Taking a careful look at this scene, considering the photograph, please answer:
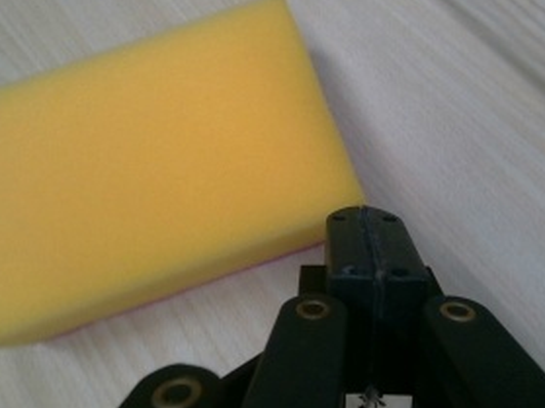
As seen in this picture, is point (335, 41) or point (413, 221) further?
point (335, 41)

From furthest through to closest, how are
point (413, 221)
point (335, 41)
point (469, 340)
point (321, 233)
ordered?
point (335, 41) > point (413, 221) > point (321, 233) > point (469, 340)

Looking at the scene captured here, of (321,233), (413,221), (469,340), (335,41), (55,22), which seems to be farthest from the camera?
(55,22)

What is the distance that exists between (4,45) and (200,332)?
0.443 ft

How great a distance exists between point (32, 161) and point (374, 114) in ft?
0.333

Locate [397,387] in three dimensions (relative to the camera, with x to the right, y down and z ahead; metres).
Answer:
(0.024, 0.035, 0.078)

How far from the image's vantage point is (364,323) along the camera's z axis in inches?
3.02

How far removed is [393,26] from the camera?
0.476 ft

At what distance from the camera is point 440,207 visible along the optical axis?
0.126 metres

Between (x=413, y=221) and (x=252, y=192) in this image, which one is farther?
(x=413, y=221)

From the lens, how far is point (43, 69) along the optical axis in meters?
0.168

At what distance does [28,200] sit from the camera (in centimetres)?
11.8

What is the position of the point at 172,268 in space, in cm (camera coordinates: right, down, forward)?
(-2.4, 1.6, 10.5)

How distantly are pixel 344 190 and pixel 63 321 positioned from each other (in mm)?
80

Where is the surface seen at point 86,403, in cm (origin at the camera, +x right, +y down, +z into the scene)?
(-5.5, 6.0, 13.3)

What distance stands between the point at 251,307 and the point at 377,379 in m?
0.058

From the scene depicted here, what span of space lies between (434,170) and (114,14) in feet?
0.435

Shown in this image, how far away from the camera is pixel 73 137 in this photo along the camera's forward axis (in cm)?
12.1

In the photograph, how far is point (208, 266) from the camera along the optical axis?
4.20 inches

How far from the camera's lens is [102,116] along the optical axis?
0.398 ft

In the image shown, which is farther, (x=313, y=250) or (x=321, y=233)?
(x=313, y=250)

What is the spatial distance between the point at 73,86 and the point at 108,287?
0.192 feet

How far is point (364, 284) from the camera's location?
2.96 inches
